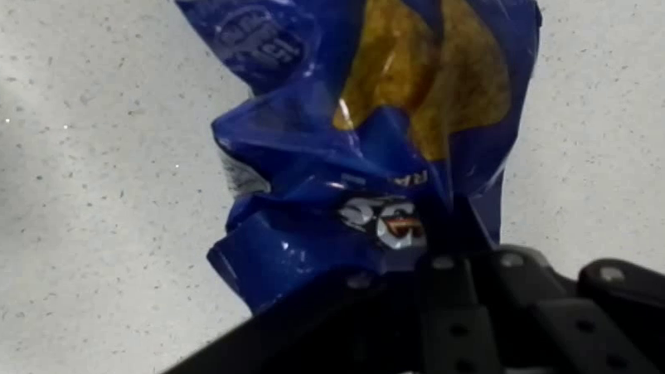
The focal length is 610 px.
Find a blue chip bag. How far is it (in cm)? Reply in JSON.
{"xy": [384, 62], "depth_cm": 13.0}
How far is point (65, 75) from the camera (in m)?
0.271
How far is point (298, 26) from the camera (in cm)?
13.0
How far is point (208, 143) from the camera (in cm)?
30.6
